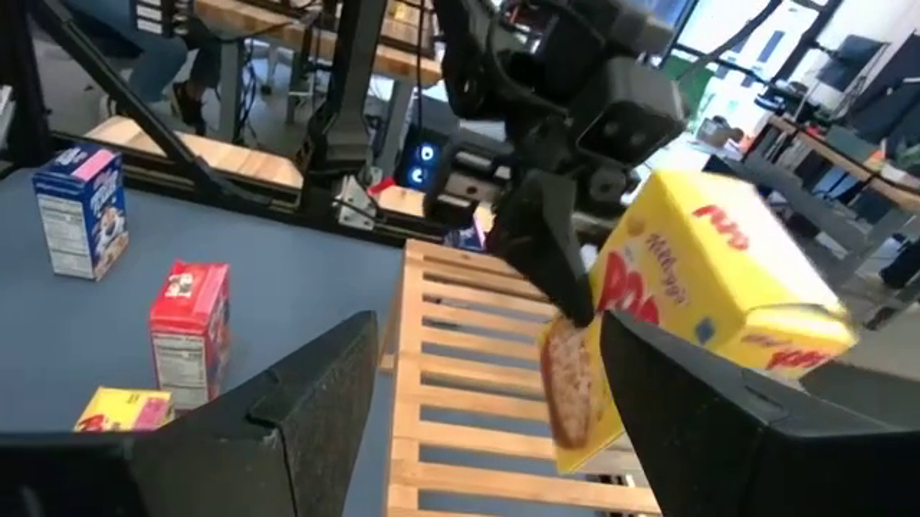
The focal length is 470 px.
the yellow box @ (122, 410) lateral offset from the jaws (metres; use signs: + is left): 0.212
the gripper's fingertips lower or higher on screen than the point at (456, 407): higher
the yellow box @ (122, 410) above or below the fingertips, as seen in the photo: below
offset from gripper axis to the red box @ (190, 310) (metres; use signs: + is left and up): 0.214, -0.108
